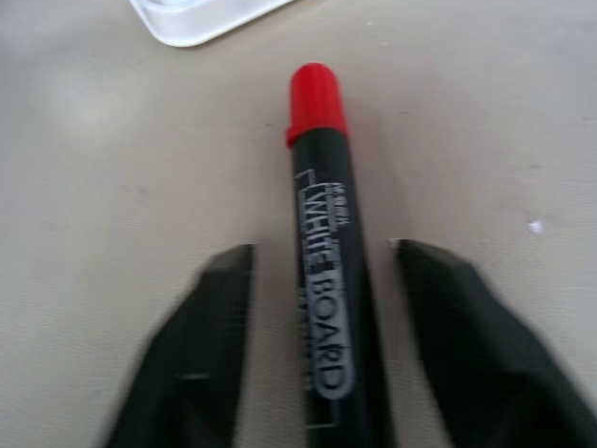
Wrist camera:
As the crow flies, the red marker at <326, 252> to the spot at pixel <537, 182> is 7.2 cm.
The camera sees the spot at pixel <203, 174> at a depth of 12.8 cm.
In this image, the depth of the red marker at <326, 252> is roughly 8.8 cm.
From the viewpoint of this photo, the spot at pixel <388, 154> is 12.1 cm away.
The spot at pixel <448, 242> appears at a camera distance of 10.6 cm.
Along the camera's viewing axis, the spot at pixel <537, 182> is 11.2 cm out.
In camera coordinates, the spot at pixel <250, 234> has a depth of 11.5 cm.
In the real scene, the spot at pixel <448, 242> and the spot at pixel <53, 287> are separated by 12.0 cm, point to point.
